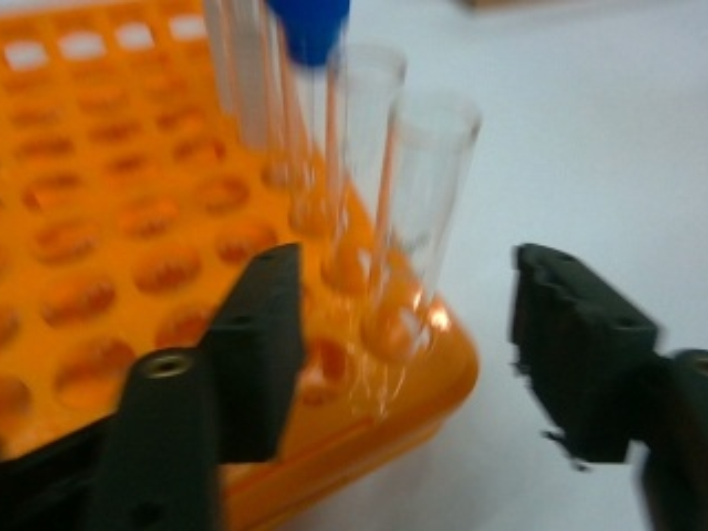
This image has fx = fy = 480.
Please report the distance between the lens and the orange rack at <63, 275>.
130 mm.

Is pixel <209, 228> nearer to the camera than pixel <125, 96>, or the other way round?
Pixel <209, 228>.

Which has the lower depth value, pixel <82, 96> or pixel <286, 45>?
Pixel <286, 45>.

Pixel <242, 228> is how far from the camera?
144 mm.

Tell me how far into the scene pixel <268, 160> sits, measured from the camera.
162 mm.

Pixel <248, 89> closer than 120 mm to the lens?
Nope.

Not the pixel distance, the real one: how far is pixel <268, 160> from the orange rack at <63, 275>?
70 mm.

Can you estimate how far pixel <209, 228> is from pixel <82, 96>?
91 mm.

